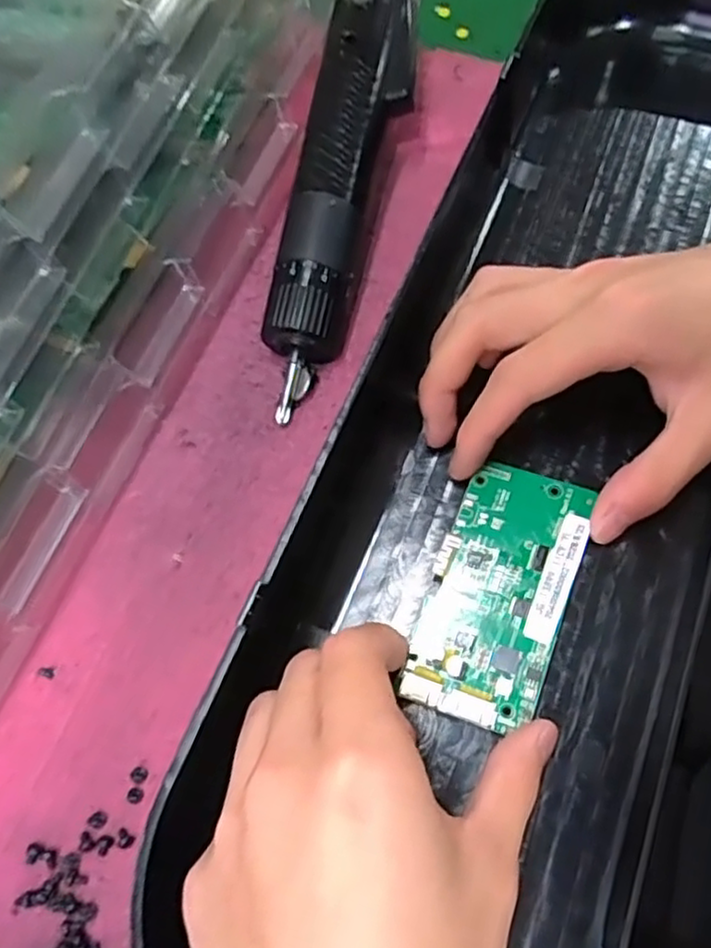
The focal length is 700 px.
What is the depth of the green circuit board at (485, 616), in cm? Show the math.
Opposite edges: (535, 473), (457, 718)
Actual size ≈ 9.2 cm
Size in the image = sqrt((535 - 457)^2 + (718 - 473)^2) = 257 px
Distance from the camera = focal length * actual size / size in the image = 700 * 9.2 / 257 = 25.1 cm
